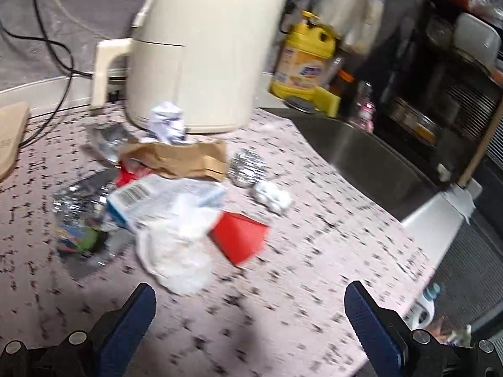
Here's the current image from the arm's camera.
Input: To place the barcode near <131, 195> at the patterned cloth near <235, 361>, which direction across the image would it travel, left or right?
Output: Right
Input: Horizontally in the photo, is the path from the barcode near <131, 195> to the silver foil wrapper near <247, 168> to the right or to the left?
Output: Right
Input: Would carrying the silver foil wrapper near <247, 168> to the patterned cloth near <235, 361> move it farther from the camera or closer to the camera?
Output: Closer
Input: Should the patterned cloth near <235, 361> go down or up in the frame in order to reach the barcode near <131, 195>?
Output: Up
